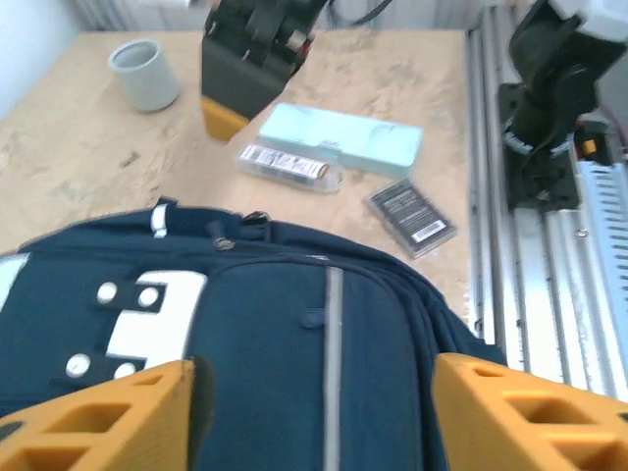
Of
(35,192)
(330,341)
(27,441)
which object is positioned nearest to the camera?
(27,441)

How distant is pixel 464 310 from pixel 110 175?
0.460 m

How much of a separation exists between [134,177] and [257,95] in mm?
315

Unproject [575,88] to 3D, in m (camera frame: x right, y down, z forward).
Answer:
(0.235, -0.130, 0.338)

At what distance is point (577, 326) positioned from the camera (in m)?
0.333

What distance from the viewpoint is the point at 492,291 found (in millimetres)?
361

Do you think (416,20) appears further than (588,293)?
Yes

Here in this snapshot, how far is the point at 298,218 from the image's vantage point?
428mm

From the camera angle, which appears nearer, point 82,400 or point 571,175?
point 82,400

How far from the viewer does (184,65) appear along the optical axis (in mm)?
628

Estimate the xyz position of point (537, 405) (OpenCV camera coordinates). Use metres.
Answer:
(0.043, 0.032, 0.072)

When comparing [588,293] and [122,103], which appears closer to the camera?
[588,293]

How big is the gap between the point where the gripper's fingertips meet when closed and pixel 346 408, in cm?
20.1

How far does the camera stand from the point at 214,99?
0.255 meters

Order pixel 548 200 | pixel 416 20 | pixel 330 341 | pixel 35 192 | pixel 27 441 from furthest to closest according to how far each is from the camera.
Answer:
pixel 416 20
pixel 35 192
pixel 548 200
pixel 330 341
pixel 27 441

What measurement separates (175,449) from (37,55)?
0.885 metres

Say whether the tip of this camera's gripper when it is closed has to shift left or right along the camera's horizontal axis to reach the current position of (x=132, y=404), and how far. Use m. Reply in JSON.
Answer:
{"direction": "left", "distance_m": 0.035}

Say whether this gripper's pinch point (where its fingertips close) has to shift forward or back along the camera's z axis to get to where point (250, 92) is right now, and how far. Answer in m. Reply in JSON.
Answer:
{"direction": "forward", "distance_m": 0.157}

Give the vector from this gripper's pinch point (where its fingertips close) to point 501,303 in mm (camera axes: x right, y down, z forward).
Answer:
(174, 28, 258)

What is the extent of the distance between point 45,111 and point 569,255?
0.744m

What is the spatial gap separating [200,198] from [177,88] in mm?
217

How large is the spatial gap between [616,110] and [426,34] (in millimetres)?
286

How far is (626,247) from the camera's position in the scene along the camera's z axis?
1.201ft

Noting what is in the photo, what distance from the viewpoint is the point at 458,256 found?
38.3 centimetres

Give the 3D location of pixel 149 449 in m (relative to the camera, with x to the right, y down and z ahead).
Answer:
(-0.028, 0.038, 0.067)

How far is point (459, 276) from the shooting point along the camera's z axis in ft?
1.218

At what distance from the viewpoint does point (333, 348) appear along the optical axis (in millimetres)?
293
